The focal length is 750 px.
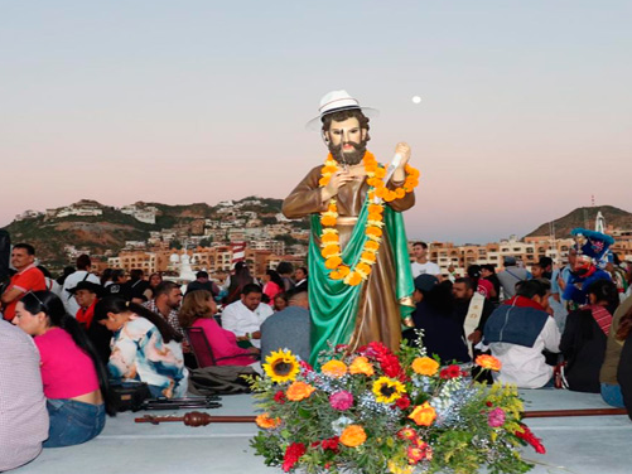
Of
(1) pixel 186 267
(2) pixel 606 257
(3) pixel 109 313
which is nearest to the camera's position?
(3) pixel 109 313

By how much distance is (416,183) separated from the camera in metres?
5.48

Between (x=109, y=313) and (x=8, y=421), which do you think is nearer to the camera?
(x=8, y=421)

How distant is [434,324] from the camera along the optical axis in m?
7.84

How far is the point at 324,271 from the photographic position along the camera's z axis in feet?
18.0

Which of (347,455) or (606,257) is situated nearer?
(347,455)

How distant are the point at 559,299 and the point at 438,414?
280 inches

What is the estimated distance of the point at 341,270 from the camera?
5.37m

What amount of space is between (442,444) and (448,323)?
370 centimetres

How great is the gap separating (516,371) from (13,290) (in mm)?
5058

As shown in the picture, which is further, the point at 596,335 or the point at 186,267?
the point at 186,267

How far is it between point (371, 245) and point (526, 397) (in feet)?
8.43

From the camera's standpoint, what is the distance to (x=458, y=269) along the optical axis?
17667 millimetres

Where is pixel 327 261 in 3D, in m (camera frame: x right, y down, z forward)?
(0.08, 0.18, 5.39)

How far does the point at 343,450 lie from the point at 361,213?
1853 millimetres

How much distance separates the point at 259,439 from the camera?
15.2 feet

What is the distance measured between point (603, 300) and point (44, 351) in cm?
490

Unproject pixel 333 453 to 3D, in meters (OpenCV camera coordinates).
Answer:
(0.10, 1.22, 4.25)

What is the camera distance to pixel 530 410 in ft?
20.0

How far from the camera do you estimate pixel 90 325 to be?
7713mm

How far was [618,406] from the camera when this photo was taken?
6.08m

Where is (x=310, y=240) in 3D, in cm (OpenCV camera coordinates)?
(-4, 2, 561)

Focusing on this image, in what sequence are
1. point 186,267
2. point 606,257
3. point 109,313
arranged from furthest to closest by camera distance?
1. point 186,267
2. point 606,257
3. point 109,313
